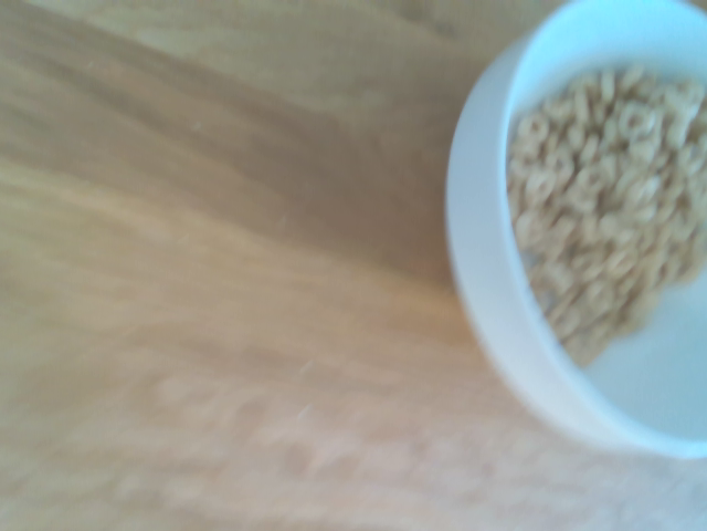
> Depth to the point at 202,360, please.
[a] 384 mm
[b] 677 mm
[c] 217 mm
[d] 123 mm
[c] 217 mm
> Am I right that the point at 210,423 is closer to the camera than the point at 422,39, or not?
[a] Yes
[b] No
[a] Yes
> How far is the point at 146,316 located from the point at 304,282?
[a] 53 mm
[b] 31 mm
[a] 53 mm
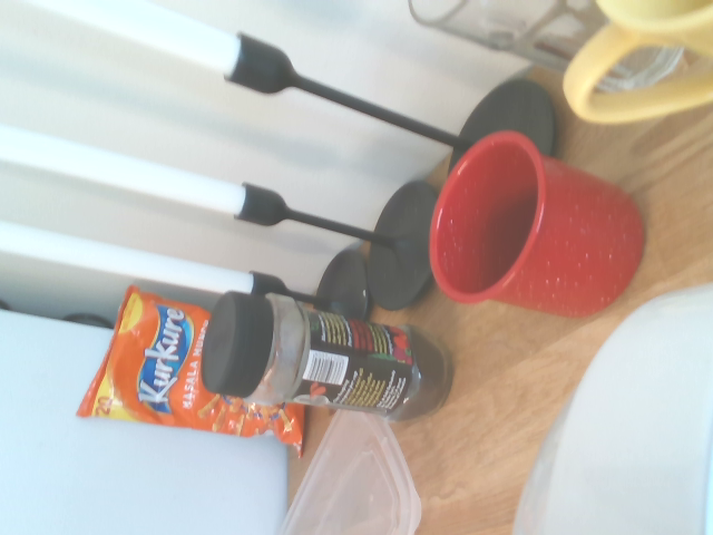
> Depth to the point at 673,176, please.
[a] 204 mm
[b] 329 mm
[b] 329 mm
> Am I right that the point at 66,97 is closer to the camera than the point at 223,469, or not?
[a] No
[b] Yes
[b] Yes
> How far is the point at 185,507 located from the point at 126,109?
[a] 625 mm
[b] 363 mm
[c] 211 mm
[b] 363 mm
